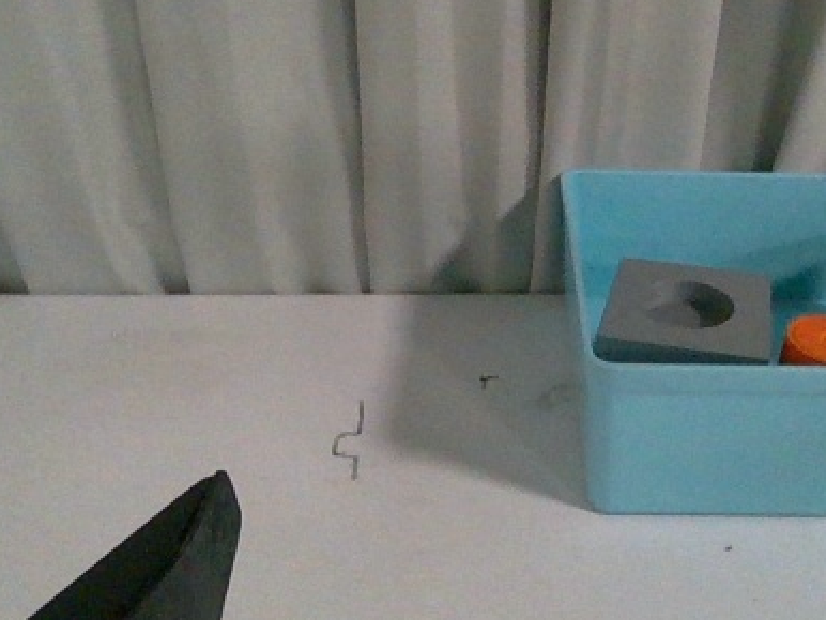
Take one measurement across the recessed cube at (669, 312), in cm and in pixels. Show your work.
Actual size ≈ 8.8 cm
Edge pixels: (606, 309), (768, 318)
Size in pixels = √((768 - 606)² + (318 - 309)²) = 162 px
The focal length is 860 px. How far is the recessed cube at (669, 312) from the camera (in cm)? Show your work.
Distance = focal length × actual size / size in pixels = 860 × 8.8 / 162 = 46.7 cm
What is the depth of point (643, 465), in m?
0.432
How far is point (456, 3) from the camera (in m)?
0.523
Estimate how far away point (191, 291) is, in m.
0.644
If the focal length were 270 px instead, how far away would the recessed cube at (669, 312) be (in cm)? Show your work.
Distance = focal length × actual size / size in pixels = 270 × 8.8 / 162 = 14.7 cm
